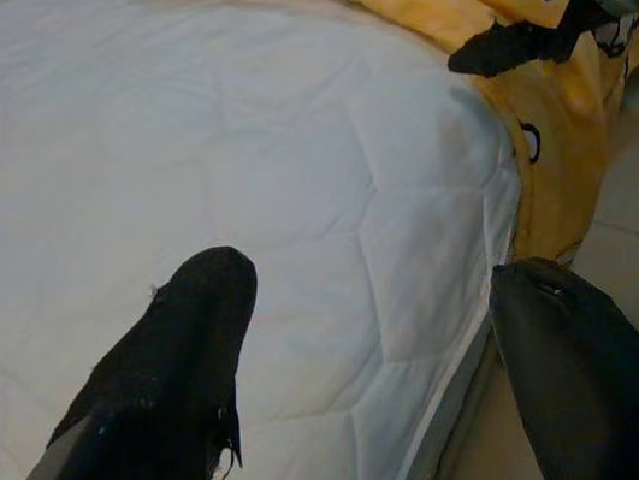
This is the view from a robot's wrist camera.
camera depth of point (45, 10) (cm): 56.8
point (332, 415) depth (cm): 28.5
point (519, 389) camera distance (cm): 8.7
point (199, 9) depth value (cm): 49.6
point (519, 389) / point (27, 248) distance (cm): 37.8
